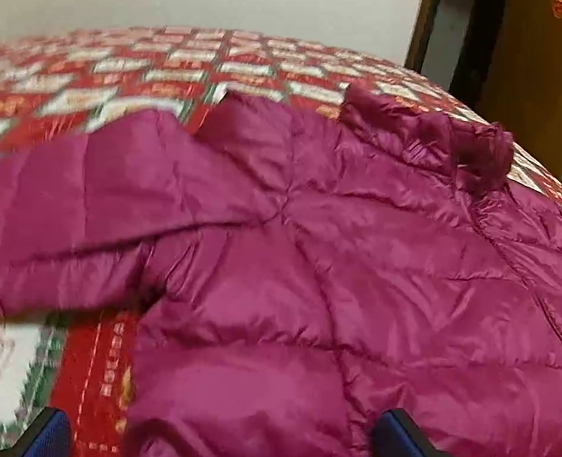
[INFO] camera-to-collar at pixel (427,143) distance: 11.2 in
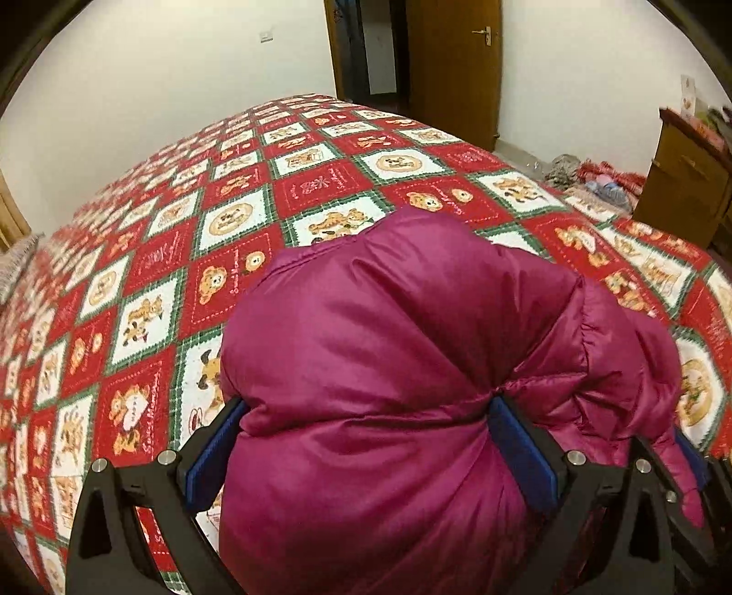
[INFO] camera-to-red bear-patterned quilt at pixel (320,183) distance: 10.5 in
